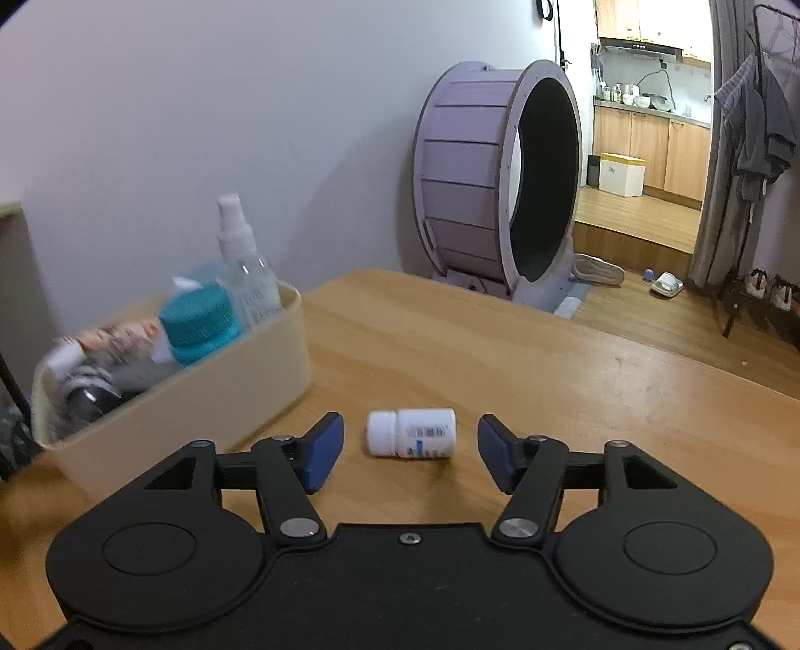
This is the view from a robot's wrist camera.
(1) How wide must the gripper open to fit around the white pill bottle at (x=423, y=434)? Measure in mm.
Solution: I'd say 27 mm.
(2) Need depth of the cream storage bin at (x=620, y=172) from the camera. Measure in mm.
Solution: Somewhere near 2383 mm.
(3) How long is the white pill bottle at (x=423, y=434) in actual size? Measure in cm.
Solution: 4.8 cm.
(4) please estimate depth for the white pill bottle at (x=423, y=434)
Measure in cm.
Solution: Approximately 19.2 cm.
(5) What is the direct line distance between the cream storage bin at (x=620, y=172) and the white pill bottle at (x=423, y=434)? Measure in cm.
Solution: Close to 302.9 cm.
